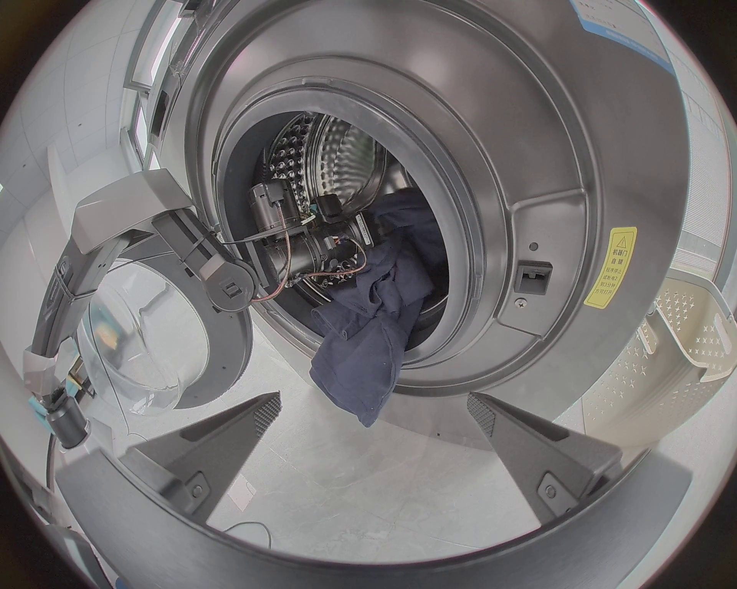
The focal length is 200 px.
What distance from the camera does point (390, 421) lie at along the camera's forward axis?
451 millimetres

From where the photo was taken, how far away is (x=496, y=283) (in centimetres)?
12.0

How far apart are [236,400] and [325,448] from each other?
17.78 inches

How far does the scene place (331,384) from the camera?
24.0 cm

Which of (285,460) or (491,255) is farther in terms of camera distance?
(285,460)

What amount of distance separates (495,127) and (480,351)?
170 mm

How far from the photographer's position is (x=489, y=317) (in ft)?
0.45

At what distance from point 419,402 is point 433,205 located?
0.953 ft

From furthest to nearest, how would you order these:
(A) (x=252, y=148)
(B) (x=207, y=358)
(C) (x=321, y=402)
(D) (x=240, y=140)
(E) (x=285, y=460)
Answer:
1. (C) (x=321, y=402)
2. (E) (x=285, y=460)
3. (B) (x=207, y=358)
4. (A) (x=252, y=148)
5. (D) (x=240, y=140)

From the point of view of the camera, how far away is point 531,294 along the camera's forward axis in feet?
0.36

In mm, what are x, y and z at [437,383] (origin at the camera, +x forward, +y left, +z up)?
(235, -87, -115)

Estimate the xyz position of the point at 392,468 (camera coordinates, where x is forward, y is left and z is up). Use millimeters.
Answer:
(373, -54, -409)

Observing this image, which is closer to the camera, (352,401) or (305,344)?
(352,401)

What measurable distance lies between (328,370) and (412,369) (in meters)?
0.11

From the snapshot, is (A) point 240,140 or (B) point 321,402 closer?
(A) point 240,140

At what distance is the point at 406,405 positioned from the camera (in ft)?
1.05

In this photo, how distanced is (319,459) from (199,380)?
35.7 centimetres

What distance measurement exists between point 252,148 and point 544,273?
0.28m

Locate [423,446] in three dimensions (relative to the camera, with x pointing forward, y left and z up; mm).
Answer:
(398, -130, -365)

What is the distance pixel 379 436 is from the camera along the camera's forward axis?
0.45 meters

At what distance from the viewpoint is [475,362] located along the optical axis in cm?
17.7

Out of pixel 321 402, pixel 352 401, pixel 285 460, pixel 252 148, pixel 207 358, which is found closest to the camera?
pixel 252 148

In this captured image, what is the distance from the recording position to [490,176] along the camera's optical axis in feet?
0.28
